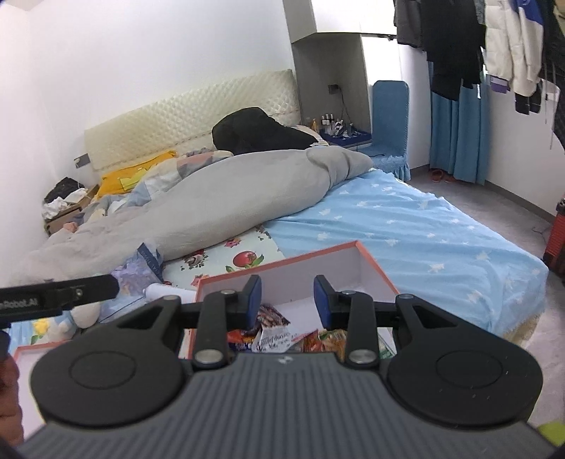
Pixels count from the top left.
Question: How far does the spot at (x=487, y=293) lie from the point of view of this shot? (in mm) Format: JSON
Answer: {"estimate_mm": 426}

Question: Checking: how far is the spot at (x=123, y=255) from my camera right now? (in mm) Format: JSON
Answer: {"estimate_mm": 708}

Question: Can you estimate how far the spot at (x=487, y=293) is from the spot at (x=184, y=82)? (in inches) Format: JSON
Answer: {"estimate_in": 87.7}

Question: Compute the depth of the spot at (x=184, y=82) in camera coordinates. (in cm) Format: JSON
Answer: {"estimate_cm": 178.9}

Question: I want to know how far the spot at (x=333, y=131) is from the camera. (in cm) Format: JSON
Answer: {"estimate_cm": 211.4}

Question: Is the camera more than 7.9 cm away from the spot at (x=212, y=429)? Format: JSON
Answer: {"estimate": false}

